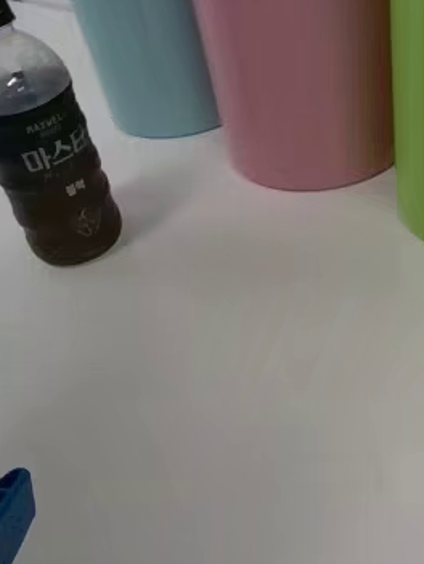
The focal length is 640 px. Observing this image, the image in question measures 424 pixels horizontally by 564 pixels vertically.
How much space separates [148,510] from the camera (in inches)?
11.48

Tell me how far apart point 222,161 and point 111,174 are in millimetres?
95

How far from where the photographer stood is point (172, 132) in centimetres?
56.6

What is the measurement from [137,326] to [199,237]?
93 millimetres

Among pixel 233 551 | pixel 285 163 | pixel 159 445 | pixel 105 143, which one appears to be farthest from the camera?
pixel 105 143

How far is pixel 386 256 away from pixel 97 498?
22.4 cm

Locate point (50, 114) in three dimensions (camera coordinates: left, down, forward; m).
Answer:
(0.095, -0.099, 0.386)

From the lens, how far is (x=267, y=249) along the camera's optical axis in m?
0.424

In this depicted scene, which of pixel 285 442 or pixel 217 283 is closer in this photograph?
pixel 285 442

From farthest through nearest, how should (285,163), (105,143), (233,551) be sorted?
(105,143) > (285,163) > (233,551)

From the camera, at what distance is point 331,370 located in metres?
0.333

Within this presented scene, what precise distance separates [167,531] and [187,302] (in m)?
0.154

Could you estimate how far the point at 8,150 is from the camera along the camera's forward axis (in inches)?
15.31

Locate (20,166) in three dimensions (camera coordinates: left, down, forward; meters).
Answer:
(0.116, -0.070, 0.396)

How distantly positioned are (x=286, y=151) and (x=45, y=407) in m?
0.237

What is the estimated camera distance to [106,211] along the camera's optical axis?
1.451 ft

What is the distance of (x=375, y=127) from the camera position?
0.439 meters

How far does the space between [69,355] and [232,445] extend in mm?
123

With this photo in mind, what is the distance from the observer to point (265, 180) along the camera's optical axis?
47.6cm

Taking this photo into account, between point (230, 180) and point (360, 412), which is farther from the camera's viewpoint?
point (230, 180)

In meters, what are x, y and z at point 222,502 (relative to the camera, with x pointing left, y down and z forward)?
(-0.005, 0.101, 0.288)

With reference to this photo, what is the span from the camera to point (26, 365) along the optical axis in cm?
38.0

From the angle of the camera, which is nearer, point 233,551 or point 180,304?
point 233,551
